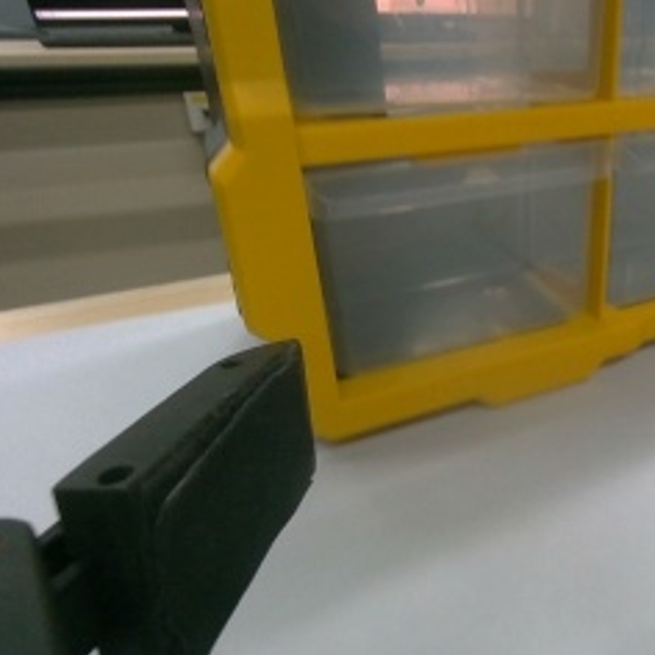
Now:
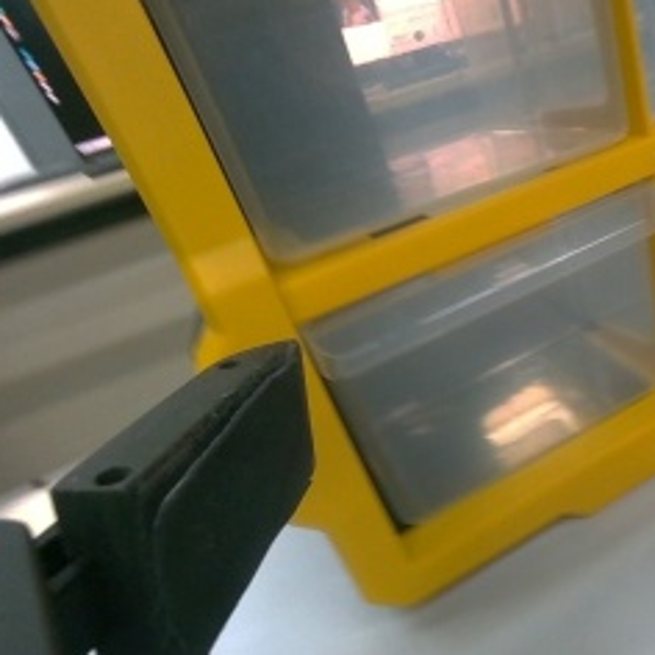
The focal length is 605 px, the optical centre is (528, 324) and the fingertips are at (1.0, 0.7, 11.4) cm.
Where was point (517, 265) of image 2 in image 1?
[485, 171]
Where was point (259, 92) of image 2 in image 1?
out of view
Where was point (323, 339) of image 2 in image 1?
[318, 184]
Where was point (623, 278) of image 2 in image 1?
[564, 229]
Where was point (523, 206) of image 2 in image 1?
[500, 129]
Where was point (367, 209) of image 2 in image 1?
[378, 94]
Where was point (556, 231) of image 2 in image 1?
[521, 157]
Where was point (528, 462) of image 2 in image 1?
[454, 350]
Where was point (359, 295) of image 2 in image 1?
[357, 157]
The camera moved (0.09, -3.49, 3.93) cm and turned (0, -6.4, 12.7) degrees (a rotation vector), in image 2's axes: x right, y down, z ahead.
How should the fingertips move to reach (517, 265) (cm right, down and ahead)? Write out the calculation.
In image 1: (485, 171)
Lens distortion: small
With the camera's turn undone = (485, 171) rotated by (0, 6.4, -12.7) degrees = (520, 177)
Shift in y = 177 − 265 = -88 px
Pixels from centre = 177 − 324 = -147 px
Depth = (focal length × move down − pixels from centre × move ahead) / shift = (605 × (-3.49) − (-147) × 3.93) / (-88) = (-2111.45 − (-577.71)) / (-88) = -1533.74 / (-88) = 17.4 cm
Right of the camera = (x − centre x) × depth / focal length = (517 − 528) × 17.4 / 605 = -0.3 cm
Down from the camera = (y − centre y) × depth / focal length = (265 − 324) × 17.4 / 605 = -1.7 cm
Offset = (right, down, depth) − fingertips = (-0.3, -1.7, 17.4) − (1.0, 0.7, 11.4) = (-1.3, -2.4, 6.0) cm
Between the fingers? no
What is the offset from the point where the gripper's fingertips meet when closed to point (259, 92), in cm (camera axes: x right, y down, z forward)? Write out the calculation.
In image 1: out of view, so can't triangulate
Depth ≈ 14.1 cm
Right of the camera = (x − centre x) × depth / focal length = (259 − 528) × 14.1 / 605 = -6.3 cm
Down from the camera = (y − centre y) × depth / focal length = (92 − 324) × 14.1 / 605 = -5.4 cm
Offset = (right, down, depth) − fingertips = (-6.3, -5.4, 14.1) − (1.0, 0.7, 11.4) = (-7.3, -6.1, 2.7) cm
Between the fingers? no
